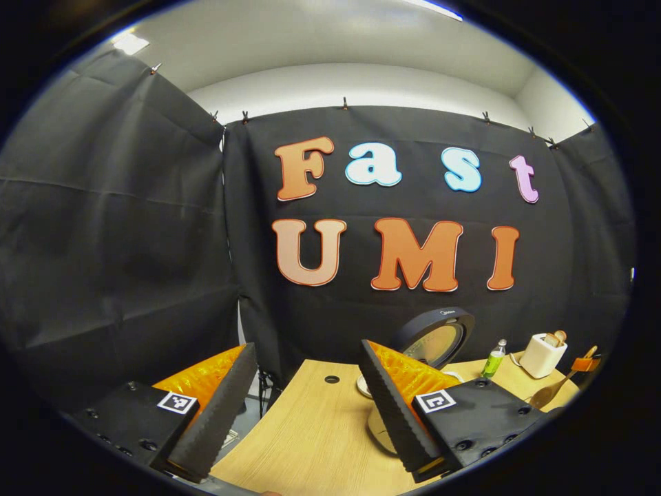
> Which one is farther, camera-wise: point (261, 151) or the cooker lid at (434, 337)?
The more distant is point (261, 151).
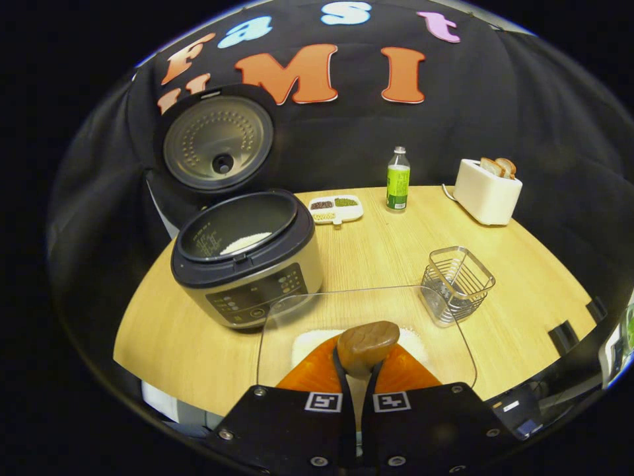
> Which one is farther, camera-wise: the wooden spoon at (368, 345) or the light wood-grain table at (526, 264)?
The more distant is the light wood-grain table.
